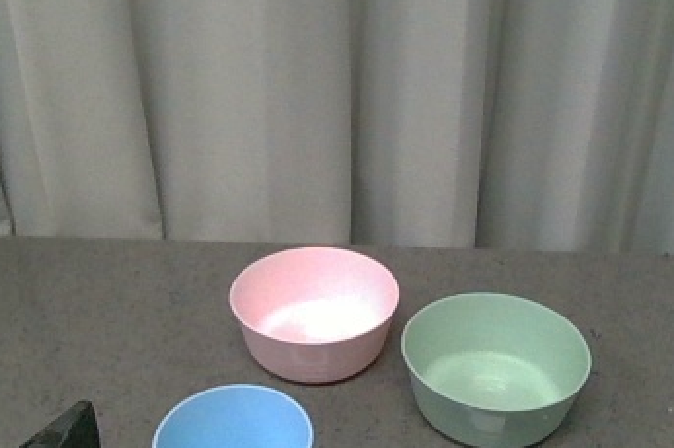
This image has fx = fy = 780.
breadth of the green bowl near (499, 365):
12.0cm
